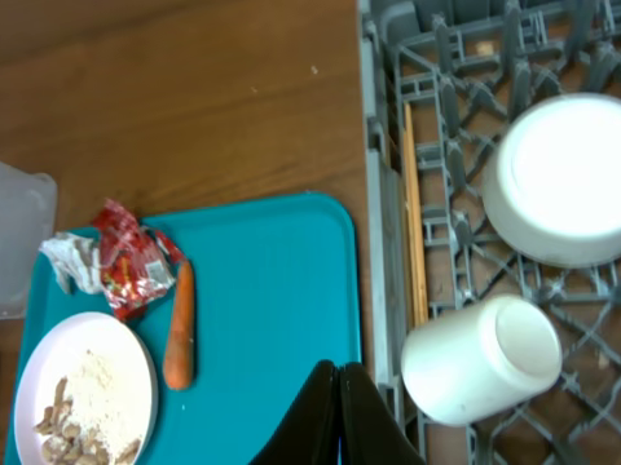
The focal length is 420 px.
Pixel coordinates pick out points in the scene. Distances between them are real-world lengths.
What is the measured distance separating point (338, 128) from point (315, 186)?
0.216 feet

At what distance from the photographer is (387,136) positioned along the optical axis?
0.32 meters

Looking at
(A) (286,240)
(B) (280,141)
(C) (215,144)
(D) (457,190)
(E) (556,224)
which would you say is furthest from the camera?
(C) (215,144)

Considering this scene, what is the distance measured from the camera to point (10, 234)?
51.5 centimetres

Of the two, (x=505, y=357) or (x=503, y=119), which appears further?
(x=503, y=119)

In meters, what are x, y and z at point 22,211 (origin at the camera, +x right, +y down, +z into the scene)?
(-0.350, -0.026, 0.533)

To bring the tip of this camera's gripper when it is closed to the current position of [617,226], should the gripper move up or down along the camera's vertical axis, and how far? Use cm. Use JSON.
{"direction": "up", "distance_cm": 3.8}

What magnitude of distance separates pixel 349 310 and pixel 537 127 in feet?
0.70

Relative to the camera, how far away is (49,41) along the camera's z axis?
0.65 meters

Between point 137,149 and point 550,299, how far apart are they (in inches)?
19.07

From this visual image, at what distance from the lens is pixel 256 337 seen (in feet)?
1.35

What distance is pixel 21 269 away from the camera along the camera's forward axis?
52.4 cm

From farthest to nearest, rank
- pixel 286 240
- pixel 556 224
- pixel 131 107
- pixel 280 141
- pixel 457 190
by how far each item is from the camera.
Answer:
pixel 131 107 > pixel 280 141 > pixel 286 240 > pixel 457 190 > pixel 556 224

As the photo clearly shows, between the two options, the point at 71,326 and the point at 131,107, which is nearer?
the point at 71,326

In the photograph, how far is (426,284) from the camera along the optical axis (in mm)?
359

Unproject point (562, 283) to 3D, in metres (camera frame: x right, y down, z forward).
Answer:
(0.196, 0.040, 0.312)

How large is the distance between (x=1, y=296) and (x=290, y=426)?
56.1 centimetres

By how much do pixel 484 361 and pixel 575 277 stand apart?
0.468 ft

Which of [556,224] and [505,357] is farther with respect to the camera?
[556,224]

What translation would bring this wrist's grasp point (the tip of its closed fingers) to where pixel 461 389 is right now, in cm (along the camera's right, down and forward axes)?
(8.4, 6.0, 15.0)

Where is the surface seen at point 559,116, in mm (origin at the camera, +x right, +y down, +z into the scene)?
(162, -75, 260)

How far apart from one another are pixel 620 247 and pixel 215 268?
13.99 inches

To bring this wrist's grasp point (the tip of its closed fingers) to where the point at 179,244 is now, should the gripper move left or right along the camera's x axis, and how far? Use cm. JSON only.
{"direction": "left", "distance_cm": 15.0}

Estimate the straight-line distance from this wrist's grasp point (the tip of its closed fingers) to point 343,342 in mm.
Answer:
290

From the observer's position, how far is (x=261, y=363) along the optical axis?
15.83 inches

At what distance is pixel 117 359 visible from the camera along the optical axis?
0.46 m

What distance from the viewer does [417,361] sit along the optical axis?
0.27 metres
